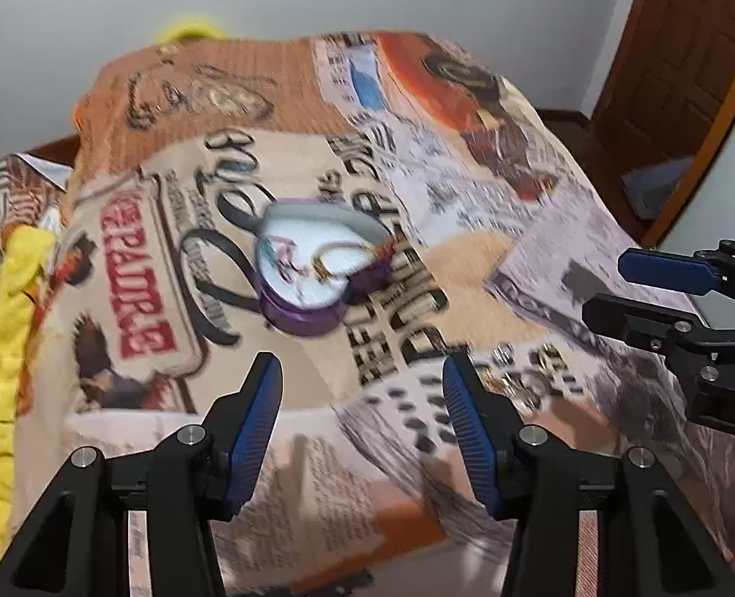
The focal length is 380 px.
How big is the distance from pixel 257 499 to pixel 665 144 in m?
2.11

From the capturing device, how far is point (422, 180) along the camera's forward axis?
0.36m

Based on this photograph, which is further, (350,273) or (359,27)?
(359,27)

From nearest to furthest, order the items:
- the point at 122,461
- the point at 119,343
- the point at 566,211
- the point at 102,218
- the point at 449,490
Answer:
the point at 122,461 → the point at 449,490 → the point at 119,343 → the point at 102,218 → the point at 566,211

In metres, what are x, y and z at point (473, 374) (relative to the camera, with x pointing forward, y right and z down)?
(0.106, 0.030, 0.022)

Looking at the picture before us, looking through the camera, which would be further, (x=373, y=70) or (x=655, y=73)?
(x=655, y=73)

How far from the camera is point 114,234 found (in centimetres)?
25.1

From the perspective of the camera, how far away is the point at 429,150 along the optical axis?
0.44m

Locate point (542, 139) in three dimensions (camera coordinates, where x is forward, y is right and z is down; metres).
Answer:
(0.547, 0.292, -0.257)

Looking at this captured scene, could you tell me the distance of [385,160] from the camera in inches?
15.13

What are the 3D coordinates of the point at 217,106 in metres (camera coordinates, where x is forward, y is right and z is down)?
(0.440, -0.203, -0.255)

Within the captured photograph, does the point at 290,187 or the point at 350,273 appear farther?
the point at 290,187

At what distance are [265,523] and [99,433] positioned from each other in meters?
0.10

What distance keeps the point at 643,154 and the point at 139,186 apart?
6.997 feet

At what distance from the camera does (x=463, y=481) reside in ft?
0.53

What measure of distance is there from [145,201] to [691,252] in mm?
1449

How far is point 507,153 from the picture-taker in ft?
1.76

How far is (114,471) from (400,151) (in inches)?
16.18

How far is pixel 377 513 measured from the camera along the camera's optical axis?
0.15 meters

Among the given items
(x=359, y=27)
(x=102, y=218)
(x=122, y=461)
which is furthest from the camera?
(x=359, y=27)

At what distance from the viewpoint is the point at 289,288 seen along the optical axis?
0.24 meters

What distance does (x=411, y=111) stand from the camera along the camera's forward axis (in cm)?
57.5

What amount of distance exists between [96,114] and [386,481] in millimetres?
570
